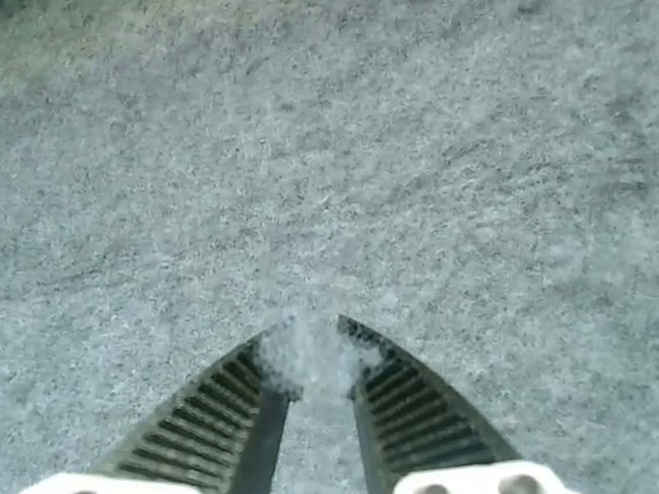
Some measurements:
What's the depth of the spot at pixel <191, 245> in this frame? 22.9cm or so.
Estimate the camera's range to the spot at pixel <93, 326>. 23.1cm.
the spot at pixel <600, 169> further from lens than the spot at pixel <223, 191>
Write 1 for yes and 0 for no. 0
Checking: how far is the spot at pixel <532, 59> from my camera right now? I'd estimate 21.3cm.
